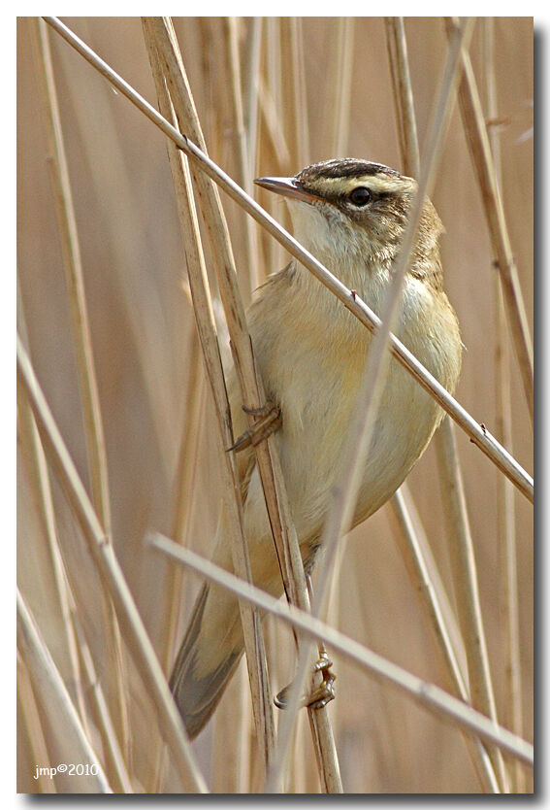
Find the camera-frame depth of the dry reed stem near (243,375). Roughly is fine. It's 10in away.
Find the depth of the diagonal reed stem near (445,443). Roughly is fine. It's 12in away.
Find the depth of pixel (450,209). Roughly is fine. It's 13in away.
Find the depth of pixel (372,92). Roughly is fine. It's 13in away.
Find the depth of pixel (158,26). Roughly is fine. It's 9in away.
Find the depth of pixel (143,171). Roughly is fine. It's 13in away.
